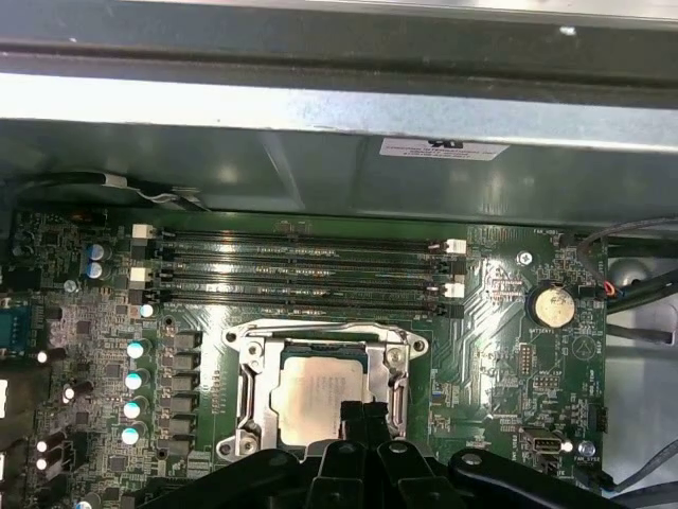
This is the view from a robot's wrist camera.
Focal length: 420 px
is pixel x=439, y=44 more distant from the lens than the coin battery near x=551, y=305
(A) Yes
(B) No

(B)

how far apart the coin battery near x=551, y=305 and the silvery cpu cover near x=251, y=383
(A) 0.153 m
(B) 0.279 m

(A)

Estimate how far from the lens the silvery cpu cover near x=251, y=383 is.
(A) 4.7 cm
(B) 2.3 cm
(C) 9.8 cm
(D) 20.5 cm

(D)

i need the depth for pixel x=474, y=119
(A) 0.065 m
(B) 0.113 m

(A)

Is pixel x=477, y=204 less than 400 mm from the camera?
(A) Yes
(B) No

(A)

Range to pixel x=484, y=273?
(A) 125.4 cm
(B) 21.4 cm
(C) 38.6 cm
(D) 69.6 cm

(B)

